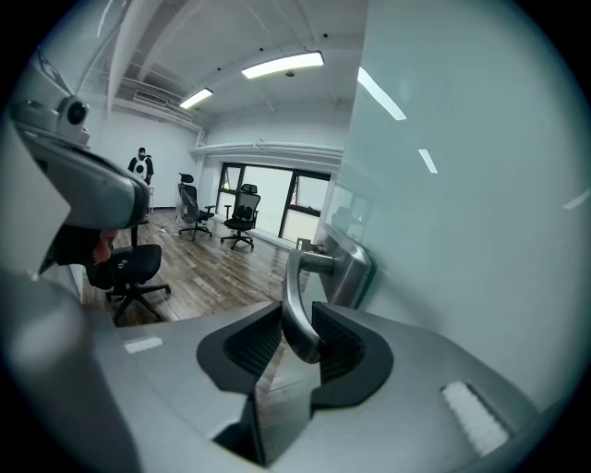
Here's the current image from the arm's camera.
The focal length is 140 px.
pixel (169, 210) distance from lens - 337.9 centimetres
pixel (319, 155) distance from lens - 235.3 centimetres
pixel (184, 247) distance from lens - 201.3 centimetres
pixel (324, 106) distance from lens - 222.4 centimetres
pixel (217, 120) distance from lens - 343.6 centimetres
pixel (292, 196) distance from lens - 318.2 centimetres
